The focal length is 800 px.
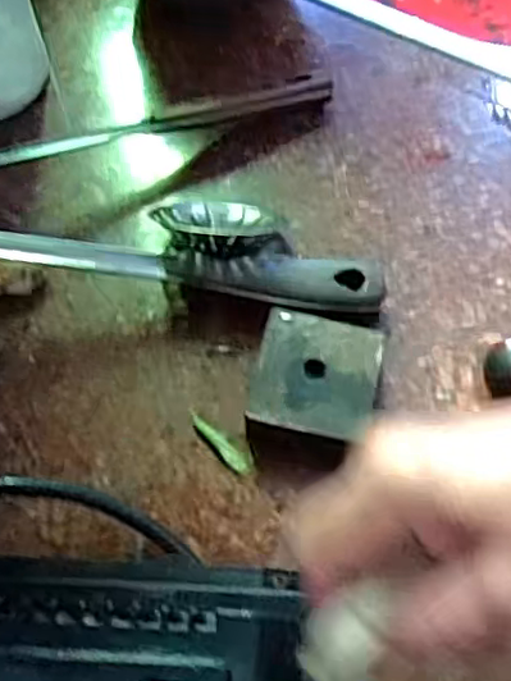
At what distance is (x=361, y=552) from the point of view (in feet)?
0.828

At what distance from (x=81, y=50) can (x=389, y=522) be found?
0.389 meters

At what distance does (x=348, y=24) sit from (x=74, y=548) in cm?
37.2

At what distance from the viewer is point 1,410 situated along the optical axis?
41.2 centimetres

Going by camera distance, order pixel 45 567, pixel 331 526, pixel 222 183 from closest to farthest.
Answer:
pixel 331 526
pixel 45 567
pixel 222 183

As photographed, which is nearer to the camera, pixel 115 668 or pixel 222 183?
pixel 115 668

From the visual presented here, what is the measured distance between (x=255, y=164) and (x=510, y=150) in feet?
0.512

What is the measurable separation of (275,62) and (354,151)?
0.085m

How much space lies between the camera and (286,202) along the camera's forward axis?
0.459 metres

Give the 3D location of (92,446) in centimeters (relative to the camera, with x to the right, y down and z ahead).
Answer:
(-8.1, 5.2, 40.2)

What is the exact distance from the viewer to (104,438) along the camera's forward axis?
40.3cm

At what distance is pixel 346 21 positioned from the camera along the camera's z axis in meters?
0.523

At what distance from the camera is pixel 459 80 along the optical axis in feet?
1.640

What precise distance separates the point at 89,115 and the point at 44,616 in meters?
0.311

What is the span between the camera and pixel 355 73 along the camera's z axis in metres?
0.501

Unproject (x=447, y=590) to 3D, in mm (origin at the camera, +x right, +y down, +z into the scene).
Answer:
(58, 74, 249)

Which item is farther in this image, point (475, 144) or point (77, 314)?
point (475, 144)

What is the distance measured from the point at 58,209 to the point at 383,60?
232mm

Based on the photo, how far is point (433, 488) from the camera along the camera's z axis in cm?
24.4

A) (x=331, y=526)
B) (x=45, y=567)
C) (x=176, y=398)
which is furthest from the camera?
(x=176, y=398)

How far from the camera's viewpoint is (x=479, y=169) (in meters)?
0.471

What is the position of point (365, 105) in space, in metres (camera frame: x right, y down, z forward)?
(0.070, -0.148, 0.490)

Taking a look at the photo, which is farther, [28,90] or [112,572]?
[28,90]
